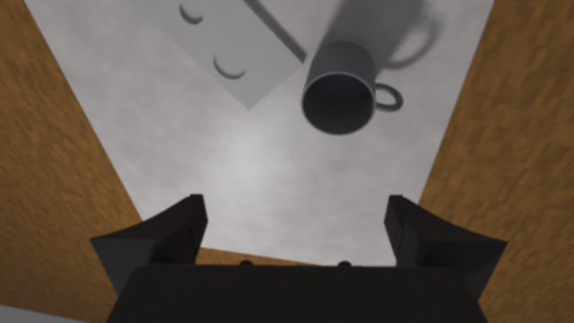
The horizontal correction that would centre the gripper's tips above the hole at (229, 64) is 0.178 m.
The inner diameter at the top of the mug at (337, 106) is 0.088 m.
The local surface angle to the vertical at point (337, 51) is 0 deg.
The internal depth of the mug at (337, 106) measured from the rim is 0.084 m.
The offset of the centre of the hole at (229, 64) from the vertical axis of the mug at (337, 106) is 0.165 m.
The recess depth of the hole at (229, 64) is 0.005 m.
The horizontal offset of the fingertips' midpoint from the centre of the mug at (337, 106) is 0.099 m.
